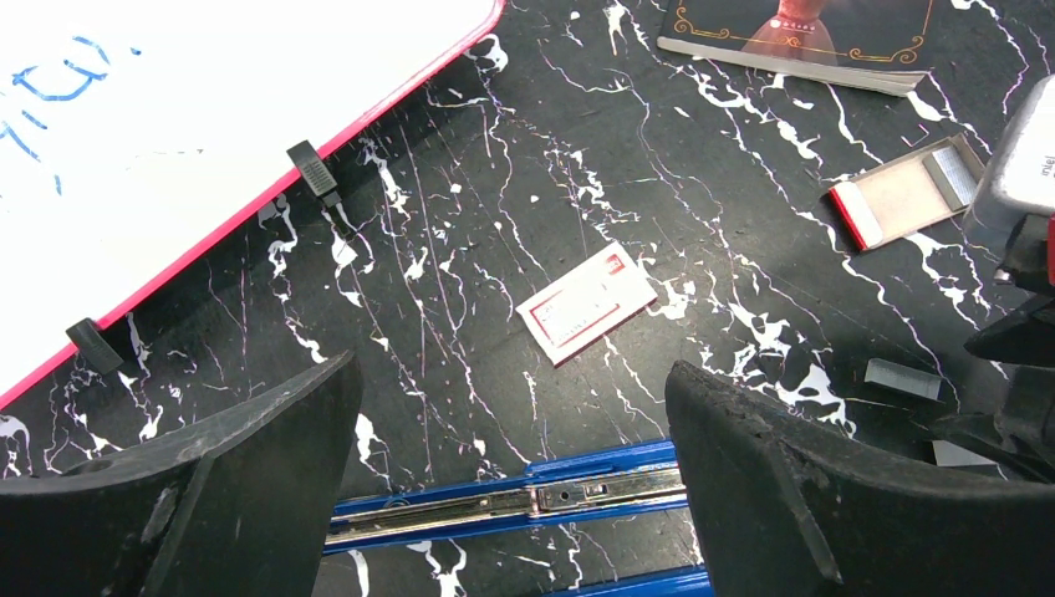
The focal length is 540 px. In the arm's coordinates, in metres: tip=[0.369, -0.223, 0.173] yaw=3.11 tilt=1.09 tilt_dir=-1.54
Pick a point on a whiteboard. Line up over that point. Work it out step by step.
Whiteboard: at (163, 96)
Going straight down, the gripper lands at: (544, 394)
Gap right in the image ≈ -0.186 m
Gap up in the image ≈ 0.143 m
Image right, in the arm's axes = (cos(yaw), sin(yaw)) = (cos(3.11), sin(3.11)) = (-1.000, 0.032)
Image up, in the arm's axes = (-sin(yaw), cos(yaw)) = (-0.032, -1.000)
Move = gap right × image right + gap up × image up = -0.186 × (-1.000, 0.032) + 0.143 × (-0.032, -1.000) = (0.181, -0.149) m
Goal = tip + move = (0.369, -0.223) + (0.181, -0.149) = (0.550, -0.372) m
Length of the move = √(0.181² + (-0.149)²) = 0.234 m
Lined up before moving (within 0.02 m)? 0.234 ≥ 0.02, so no
